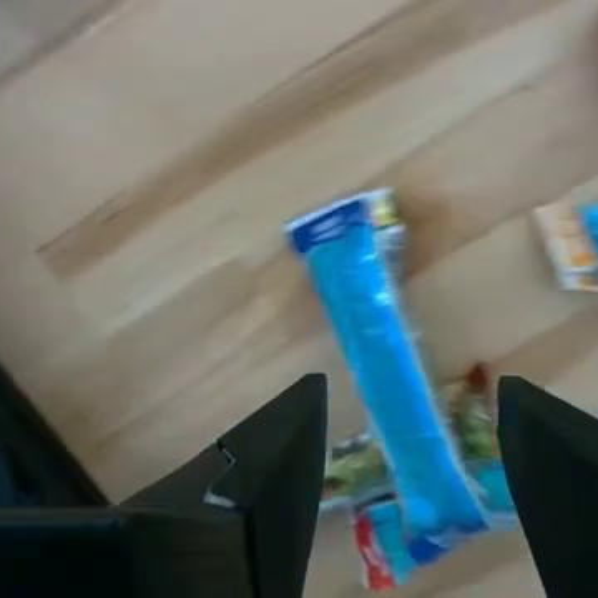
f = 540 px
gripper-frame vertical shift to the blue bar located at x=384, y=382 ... 3.6 centimetres down.
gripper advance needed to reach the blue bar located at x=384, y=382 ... 7.2 centimetres.
